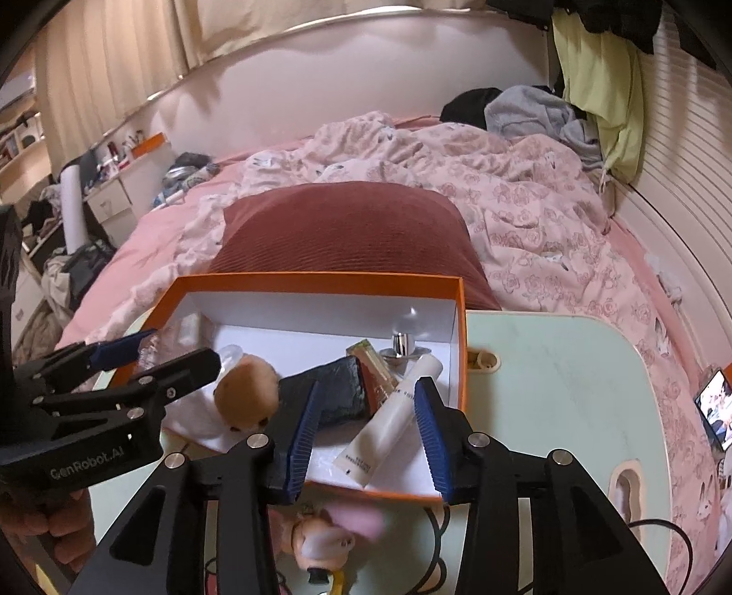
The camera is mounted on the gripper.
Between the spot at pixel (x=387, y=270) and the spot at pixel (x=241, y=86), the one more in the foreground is the spot at pixel (x=387, y=270).
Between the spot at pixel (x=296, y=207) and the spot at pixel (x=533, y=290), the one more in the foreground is the spot at pixel (x=296, y=207).
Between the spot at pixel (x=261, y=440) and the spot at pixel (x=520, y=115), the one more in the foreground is the spot at pixel (x=261, y=440).
